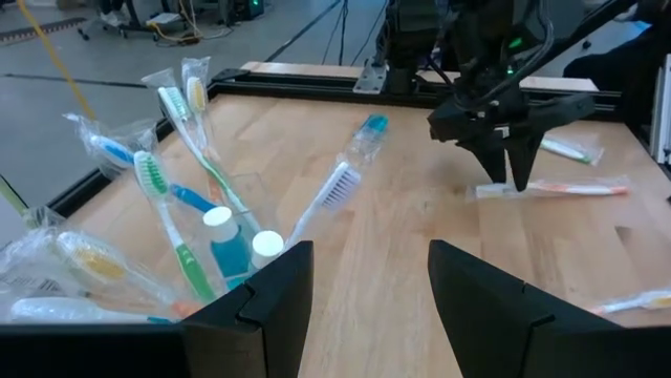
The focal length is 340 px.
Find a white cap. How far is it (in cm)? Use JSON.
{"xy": [220, 224], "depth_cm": 26.9}
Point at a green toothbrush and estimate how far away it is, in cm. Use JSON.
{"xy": [150, 174], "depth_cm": 20.9}
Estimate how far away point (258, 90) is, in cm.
66.9
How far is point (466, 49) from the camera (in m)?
0.34
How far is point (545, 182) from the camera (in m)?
0.43
